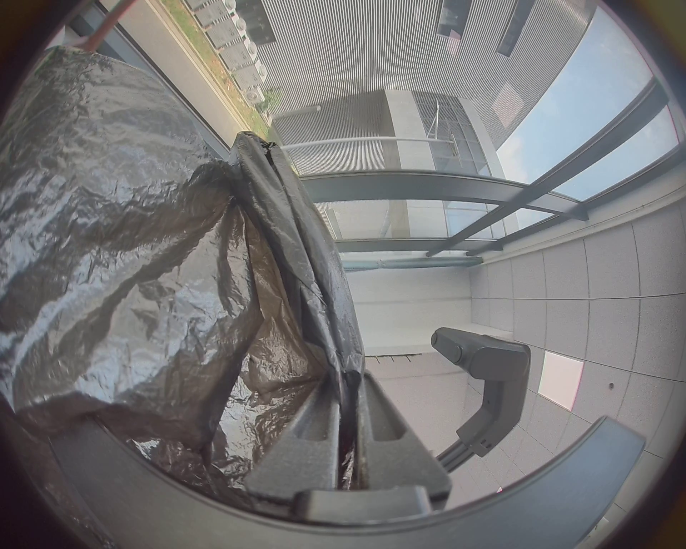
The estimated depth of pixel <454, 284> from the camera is 43.3 inches.
